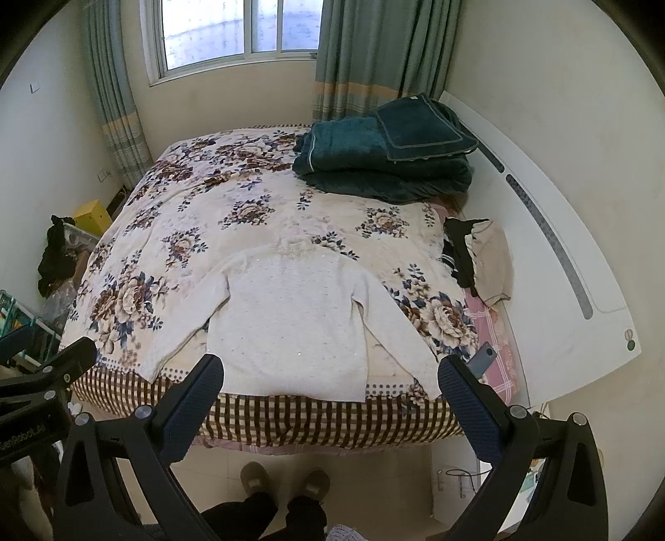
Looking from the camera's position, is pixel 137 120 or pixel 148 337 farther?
pixel 137 120

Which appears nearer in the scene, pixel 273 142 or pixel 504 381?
pixel 504 381

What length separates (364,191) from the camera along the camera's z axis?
1.076 metres

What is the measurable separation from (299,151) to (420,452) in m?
1.667

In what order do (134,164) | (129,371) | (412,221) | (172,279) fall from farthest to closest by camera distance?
1. (134,164)
2. (412,221)
3. (172,279)
4. (129,371)

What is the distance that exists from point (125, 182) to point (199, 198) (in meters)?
1.671

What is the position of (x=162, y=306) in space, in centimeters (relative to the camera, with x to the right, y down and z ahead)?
(-56.8, 7.8, 74.9)

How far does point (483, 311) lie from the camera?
0.860m

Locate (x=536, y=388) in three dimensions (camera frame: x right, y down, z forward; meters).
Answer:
(0.744, 0.375, 0.641)

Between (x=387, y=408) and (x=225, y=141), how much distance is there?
1656 millimetres

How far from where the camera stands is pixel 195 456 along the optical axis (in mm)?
873

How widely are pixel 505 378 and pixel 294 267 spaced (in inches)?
33.66

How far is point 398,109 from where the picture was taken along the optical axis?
107.8cm

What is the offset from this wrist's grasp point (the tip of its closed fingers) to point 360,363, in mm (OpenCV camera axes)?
(86, 187, 572)

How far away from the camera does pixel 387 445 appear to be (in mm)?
624

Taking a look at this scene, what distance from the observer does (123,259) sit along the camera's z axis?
0.850 meters

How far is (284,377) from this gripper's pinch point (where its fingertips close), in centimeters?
58.4

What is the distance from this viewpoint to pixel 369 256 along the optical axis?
0.944 m

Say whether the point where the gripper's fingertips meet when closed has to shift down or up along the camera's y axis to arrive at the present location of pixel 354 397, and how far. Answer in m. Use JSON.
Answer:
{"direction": "down", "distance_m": 0.268}

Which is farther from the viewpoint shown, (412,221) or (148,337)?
(412,221)

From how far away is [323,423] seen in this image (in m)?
0.612

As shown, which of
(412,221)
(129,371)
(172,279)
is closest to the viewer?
(129,371)

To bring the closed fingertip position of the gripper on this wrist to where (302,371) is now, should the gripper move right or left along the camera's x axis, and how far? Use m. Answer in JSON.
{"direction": "left", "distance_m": 0.073}

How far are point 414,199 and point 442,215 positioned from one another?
157 mm

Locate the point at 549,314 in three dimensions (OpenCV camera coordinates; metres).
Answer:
(0.767, 0.106, 0.650)

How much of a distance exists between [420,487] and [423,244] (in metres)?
1.120

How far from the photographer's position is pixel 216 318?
74.2cm
